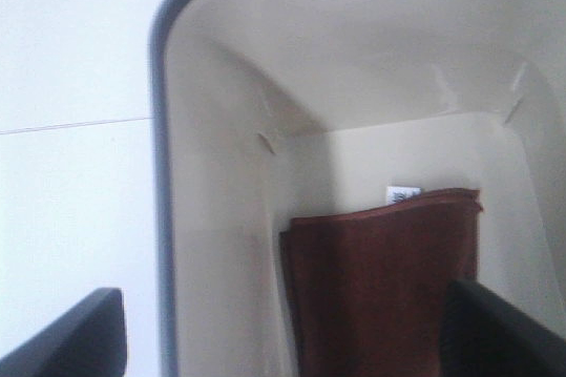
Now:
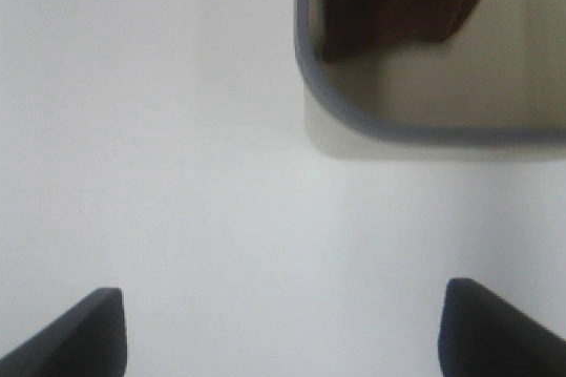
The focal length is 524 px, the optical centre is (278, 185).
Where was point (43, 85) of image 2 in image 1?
out of view
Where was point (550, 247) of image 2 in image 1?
out of view
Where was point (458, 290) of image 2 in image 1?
on the gripper
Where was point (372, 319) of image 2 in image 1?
out of view
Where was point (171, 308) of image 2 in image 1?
out of view
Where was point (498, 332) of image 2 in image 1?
on the gripper
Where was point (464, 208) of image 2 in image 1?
out of view
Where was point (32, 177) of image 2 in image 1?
out of view
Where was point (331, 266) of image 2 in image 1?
out of view
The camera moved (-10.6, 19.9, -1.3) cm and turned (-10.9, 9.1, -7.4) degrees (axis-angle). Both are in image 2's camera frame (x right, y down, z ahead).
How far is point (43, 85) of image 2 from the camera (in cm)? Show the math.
Same point in image 1: out of view, so can't triangulate
Estimated depth ≈ 42.9 cm
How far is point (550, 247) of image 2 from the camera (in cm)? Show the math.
Same point in image 1: out of view, so can't triangulate
Estimated depth ≈ 41.8 cm
